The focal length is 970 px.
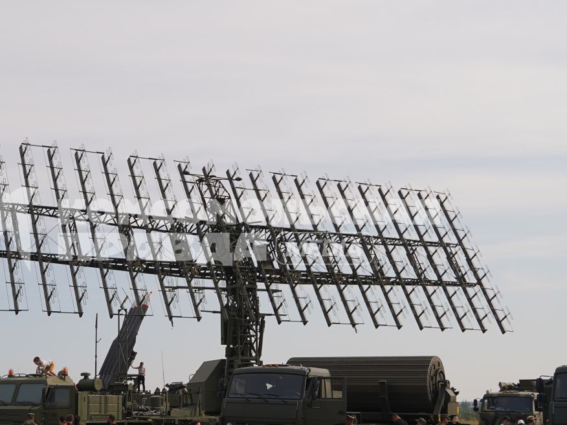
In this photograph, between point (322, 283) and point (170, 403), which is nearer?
point (170, 403)

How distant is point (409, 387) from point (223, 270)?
41.8 feet

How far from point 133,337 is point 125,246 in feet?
11.1

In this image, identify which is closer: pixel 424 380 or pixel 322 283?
pixel 424 380

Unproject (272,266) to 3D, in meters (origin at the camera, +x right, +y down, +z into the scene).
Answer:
(-0.46, 2.09, 37.22)

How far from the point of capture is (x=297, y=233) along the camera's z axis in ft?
125

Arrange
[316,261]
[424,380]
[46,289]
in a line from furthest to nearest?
[316,261] → [46,289] → [424,380]

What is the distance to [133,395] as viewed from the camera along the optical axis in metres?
27.9

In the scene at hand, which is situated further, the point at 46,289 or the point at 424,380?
the point at 46,289

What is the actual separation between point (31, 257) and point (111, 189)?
3828 millimetres

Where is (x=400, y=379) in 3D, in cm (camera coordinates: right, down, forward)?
(295, 424, 2483)

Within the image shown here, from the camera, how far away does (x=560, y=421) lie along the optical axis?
18.6m

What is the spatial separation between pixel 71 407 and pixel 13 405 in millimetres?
1633

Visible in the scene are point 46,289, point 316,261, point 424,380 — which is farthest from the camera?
point 316,261

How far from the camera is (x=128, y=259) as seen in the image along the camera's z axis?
3404 centimetres

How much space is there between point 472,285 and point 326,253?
7.73 metres

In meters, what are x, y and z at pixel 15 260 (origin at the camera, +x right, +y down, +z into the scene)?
(-9.13, 1.64, 32.38)

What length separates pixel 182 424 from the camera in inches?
1090

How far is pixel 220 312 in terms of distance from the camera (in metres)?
35.3

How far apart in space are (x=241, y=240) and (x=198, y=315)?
356 centimetres

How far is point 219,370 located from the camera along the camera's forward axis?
97.6ft

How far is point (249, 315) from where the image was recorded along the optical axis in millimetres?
35443

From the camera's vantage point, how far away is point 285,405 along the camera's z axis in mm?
20896
